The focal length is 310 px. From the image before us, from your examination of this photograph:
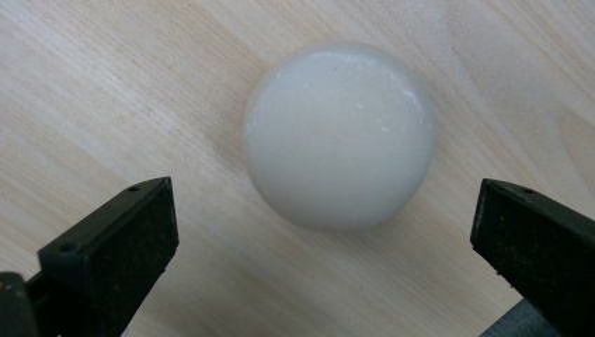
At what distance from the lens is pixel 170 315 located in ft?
0.509

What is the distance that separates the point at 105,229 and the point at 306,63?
70 millimetres

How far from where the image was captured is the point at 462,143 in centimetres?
13.3

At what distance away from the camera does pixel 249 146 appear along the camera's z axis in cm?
10.4

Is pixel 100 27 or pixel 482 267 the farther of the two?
pixel 482 267

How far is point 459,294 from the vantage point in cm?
15.0

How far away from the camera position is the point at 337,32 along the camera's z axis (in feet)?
0.403

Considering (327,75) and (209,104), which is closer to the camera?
(327,75)

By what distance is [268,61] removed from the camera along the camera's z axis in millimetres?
126

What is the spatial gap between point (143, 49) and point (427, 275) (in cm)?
16.4

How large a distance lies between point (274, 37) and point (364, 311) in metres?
0.136

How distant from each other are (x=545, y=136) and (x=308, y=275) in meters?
0.123

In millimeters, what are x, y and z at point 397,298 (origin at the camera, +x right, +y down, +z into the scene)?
(50, 65, 151)

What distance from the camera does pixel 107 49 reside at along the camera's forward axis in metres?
0.125

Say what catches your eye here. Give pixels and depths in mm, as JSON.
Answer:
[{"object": "white round soap", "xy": [337, 134], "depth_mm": 97}]

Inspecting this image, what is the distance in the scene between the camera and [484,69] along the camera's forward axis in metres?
0.125

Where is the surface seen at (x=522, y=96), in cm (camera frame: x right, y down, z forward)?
(9.5, -3.0, 12.8)

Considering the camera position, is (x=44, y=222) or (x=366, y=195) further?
(x=44, y=222)
